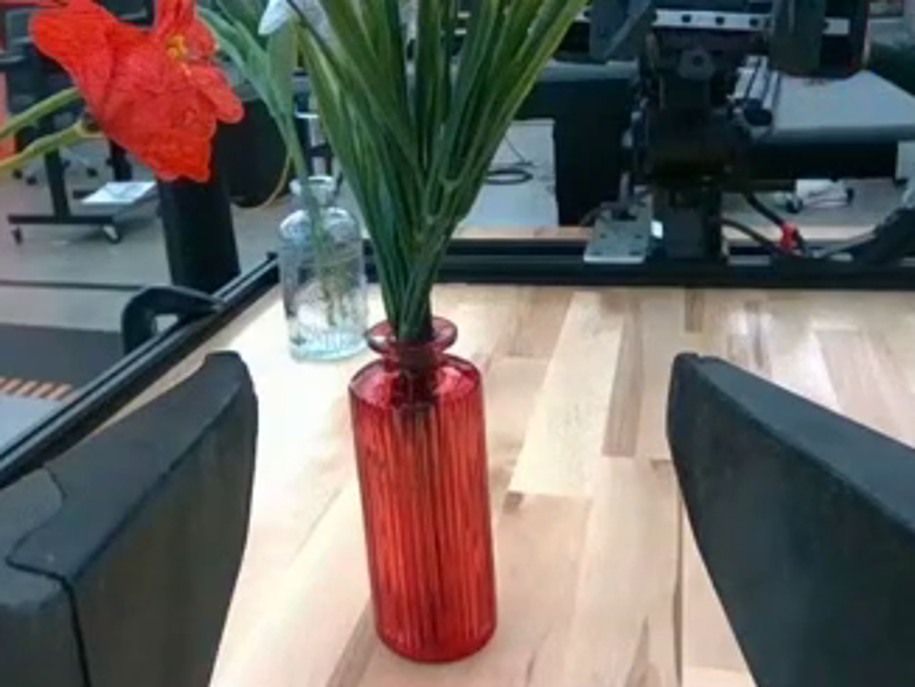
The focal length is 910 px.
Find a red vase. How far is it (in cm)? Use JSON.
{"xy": [422, 497], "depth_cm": 35.2}
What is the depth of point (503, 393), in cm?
57.8
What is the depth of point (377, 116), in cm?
30.6
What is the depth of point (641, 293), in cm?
72.6
